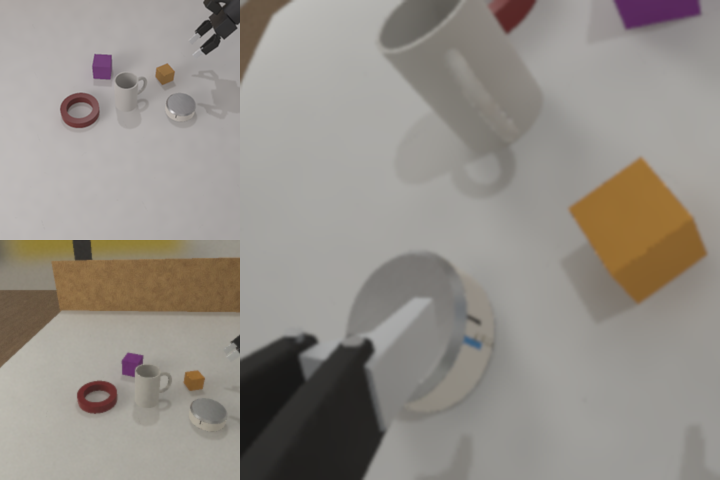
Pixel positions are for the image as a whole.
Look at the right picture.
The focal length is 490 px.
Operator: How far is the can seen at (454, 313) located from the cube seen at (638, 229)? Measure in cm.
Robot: 9.7 cm
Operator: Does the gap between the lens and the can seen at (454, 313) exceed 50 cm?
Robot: No
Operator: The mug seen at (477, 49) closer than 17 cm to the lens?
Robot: No
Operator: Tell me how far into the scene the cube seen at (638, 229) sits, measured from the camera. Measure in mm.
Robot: 195 mm
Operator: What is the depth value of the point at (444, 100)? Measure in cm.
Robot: 28.1 cm
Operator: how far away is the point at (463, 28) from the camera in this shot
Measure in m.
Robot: 0.246 m
